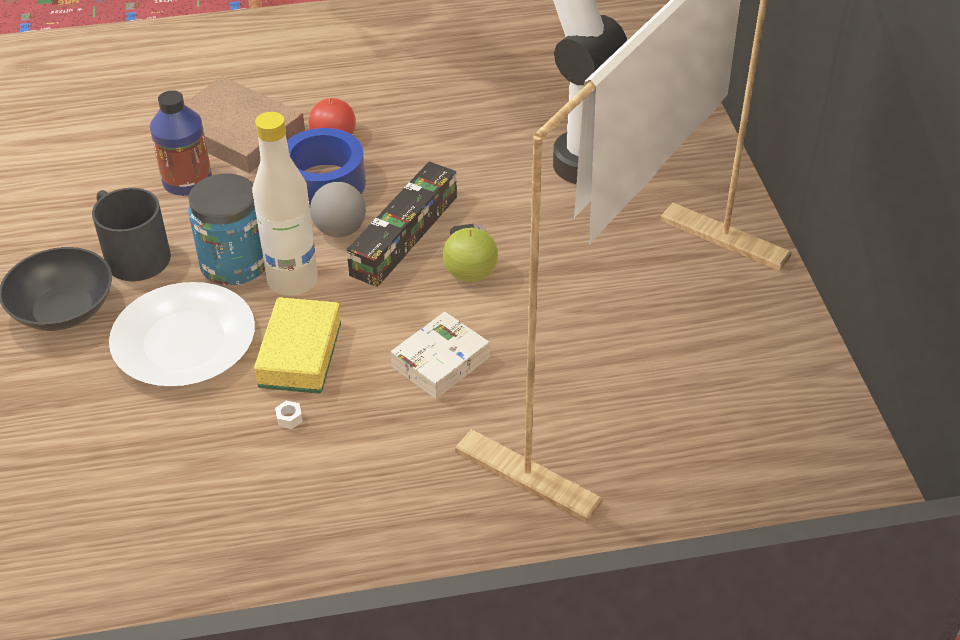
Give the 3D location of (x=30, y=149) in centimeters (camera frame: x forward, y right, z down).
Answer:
(177.4, -58.7, -22.3)

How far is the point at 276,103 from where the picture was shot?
179.2cm

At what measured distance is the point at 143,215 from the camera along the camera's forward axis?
5.324ft

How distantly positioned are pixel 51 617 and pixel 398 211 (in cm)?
61.2

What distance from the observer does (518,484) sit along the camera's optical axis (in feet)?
4.531

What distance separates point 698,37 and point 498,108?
1.929ft

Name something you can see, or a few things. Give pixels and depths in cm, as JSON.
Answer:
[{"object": "bowl", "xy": [56, 288], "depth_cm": 158.6}, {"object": "mug", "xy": [136, 244], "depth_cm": 156.1}]

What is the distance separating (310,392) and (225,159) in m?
0.422

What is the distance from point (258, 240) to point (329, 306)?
0.407ft

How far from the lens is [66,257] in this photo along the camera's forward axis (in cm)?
158.6

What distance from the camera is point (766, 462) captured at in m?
1.405

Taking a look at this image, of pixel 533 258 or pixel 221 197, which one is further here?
pixel 221 197

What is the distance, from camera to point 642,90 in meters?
1.206

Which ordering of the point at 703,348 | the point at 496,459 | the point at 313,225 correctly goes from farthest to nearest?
1. the point at 313,225
2. the point at 703,348
3. the point at 496,459

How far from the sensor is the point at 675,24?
3.970 feet

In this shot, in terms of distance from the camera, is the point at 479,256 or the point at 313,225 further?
the point at 313,225

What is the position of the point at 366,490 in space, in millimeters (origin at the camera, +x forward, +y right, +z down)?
(1383, -116, 174)

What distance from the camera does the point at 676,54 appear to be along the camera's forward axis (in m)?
1.241
